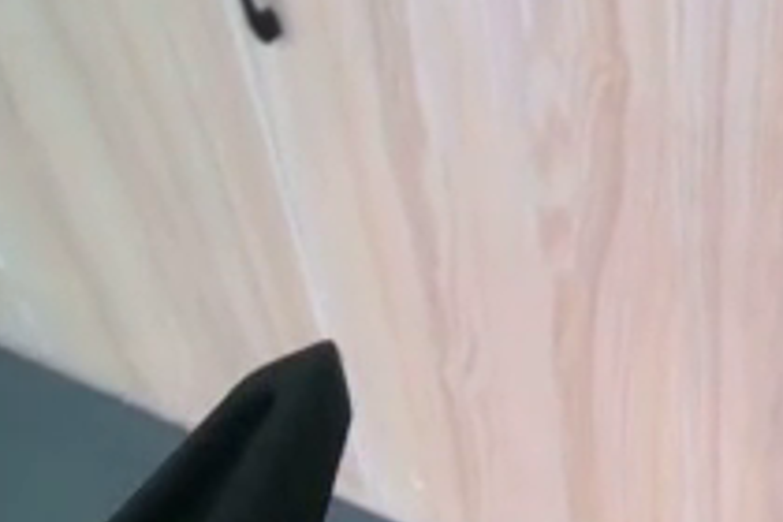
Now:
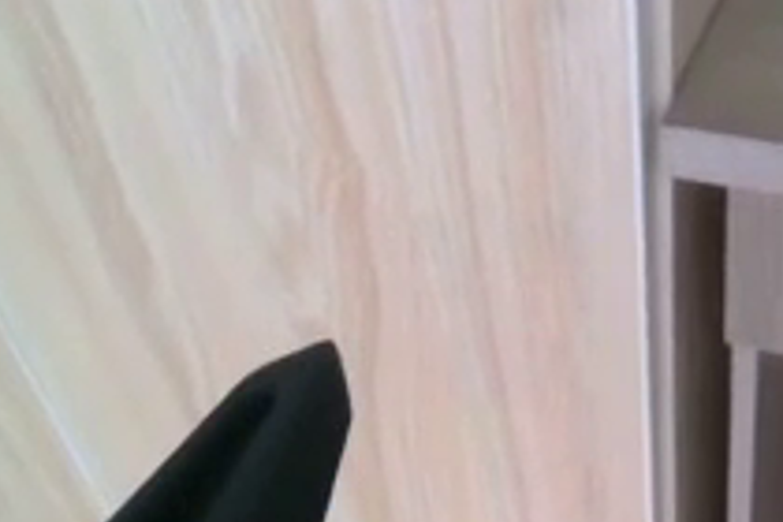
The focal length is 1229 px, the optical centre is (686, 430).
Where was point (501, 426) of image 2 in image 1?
[709, 331]
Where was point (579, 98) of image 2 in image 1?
out of view
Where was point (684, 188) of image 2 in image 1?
out of view
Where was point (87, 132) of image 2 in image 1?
[395, 15]
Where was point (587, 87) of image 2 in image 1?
out of view
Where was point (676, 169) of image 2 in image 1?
out of view
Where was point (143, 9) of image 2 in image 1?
out of view
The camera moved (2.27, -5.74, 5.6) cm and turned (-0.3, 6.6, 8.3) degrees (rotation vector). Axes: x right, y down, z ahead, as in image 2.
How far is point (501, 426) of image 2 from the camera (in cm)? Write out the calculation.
In image 1: (709, 331)
Lens distortion: small
Without the rotation = (709, 331) rotated by (0.3, -6.6, -8.3) degrees = (552, 332)
Disparity in y = 332 - 426 = -94 px
Pixels from centre = 332 - 430 = -98 px
Depth = (focal length * move down - pixels from centre * move ahead) / disparity = (1229 * (-5.74) - (-98) * 5.6) / (-94) = (-7054.46 - (-548.8)) / (-94) = -6505.66 / (-94) = 69.2 cm
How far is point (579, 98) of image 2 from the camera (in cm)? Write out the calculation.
In image 1: out of view, so can't triangulate
Depth by eye ≈ 52.5 cm
